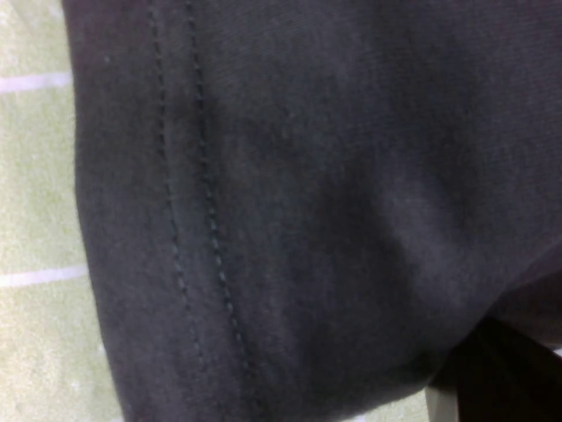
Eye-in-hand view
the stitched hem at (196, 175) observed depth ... 10.1 cm.
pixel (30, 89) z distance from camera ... 10.5 cm.
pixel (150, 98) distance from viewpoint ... 10.3 cm.
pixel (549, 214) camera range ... 10.4 cm.
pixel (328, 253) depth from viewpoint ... 10.2 cm.
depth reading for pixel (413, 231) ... 10.2 cm.
